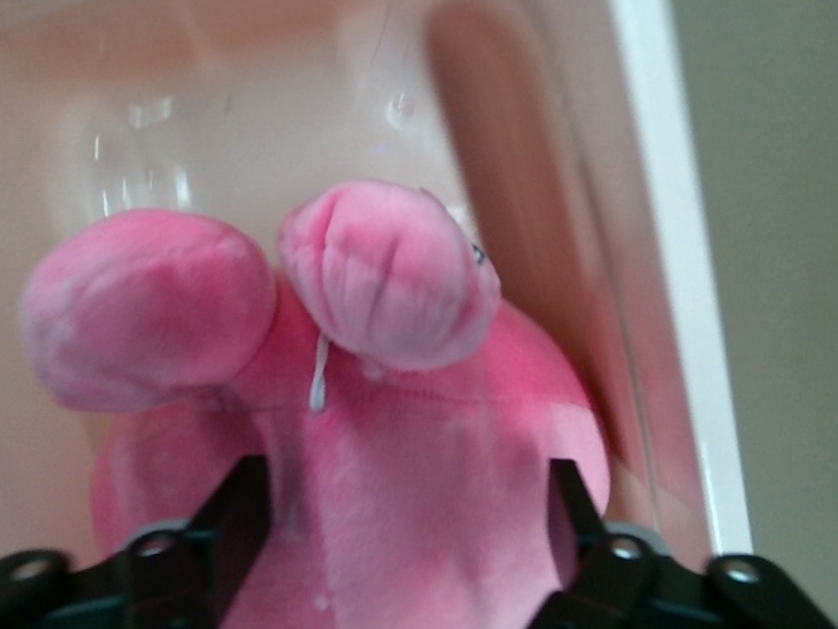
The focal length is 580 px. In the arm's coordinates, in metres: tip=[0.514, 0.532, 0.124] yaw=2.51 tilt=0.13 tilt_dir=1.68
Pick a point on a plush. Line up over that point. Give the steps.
Plush: at (406, 404)
Going straight down, the gripper lands at: (413, 477)
Gap right in the image ≈ -0.001 m
Gap up in the image ≈ 0.019 m
Image right, in the arm's axes = (cos(yaw), sin(yaw)) = (cos(2.51), sin(2.51)) = (-0.807, 0.590)
Image up, in the arm's axes = (-sin(yaw), cos(yaw)) = (-0.590, -0.807)
Move = gap right × image right + gap up × image up = -0.001 × (-0.807, 0.590) + 0.019 × (-0.590, -0.807) = (-0.010, -0.016) m
Target = tip + move = (0.514, 0.532) + (-0.010, -0.016) = (0.504, 0.516) m
Length of the move = √((-0.010)² + (-0.016)²) = 0.019 m
Lined up to begin with (within 0.02 m)? 0.019 < 0.02, so yes
